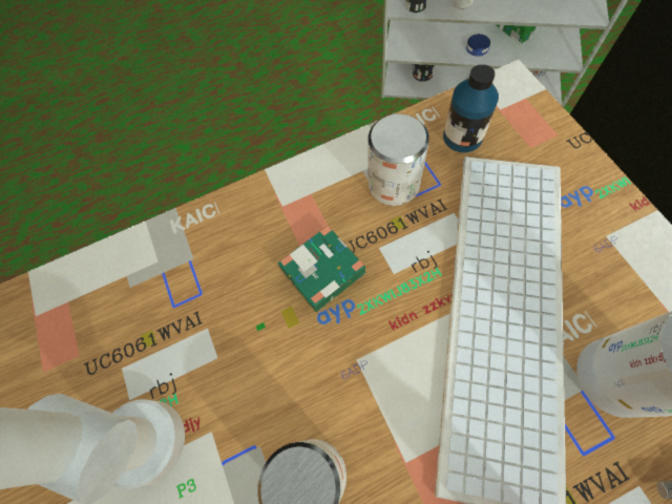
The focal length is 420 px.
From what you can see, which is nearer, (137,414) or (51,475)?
(51,475)

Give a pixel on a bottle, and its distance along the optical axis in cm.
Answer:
(470,110), 54.0 cm

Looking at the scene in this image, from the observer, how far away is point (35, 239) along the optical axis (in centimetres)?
165.1

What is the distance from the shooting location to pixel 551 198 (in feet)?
1.831

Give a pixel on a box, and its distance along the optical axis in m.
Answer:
(322,268), 0.534 m

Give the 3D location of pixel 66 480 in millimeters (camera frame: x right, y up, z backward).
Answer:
(-214, -181, -331)

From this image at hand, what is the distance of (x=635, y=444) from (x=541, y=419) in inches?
4.12

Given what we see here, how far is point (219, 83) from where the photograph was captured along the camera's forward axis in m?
1.903

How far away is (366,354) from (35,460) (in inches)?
13.14

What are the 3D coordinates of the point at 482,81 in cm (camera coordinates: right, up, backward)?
(18.0, 21.0, -51.2)

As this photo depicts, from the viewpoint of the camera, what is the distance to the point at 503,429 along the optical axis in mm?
457

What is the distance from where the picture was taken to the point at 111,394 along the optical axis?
0.518m

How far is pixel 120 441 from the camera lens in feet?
1.213

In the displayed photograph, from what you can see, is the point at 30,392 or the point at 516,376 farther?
the point at 30,392

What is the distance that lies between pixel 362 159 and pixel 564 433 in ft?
1.416

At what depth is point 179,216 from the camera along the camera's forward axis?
24.07 inches

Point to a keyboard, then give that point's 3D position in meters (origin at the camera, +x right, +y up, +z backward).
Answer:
(505, 340), at (0.201, -0.105, -0.494)

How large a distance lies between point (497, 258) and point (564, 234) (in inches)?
4.19

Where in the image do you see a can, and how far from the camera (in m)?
(396,159), 0.492 m

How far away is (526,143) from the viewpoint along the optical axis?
0.615 m
